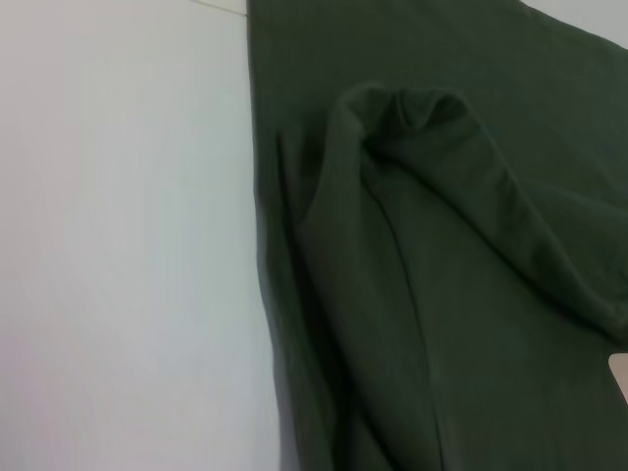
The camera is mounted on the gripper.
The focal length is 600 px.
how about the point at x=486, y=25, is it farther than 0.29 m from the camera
yes

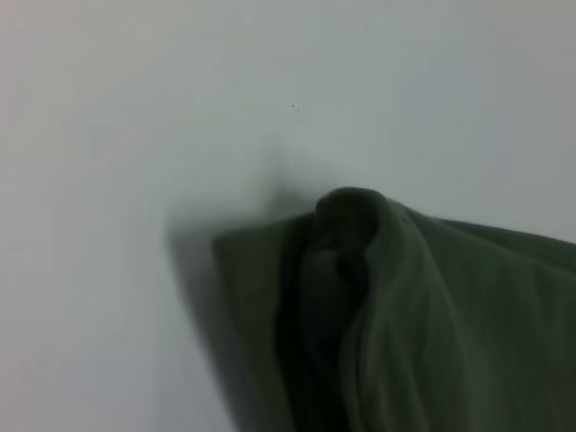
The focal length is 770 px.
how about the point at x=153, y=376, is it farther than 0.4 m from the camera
no

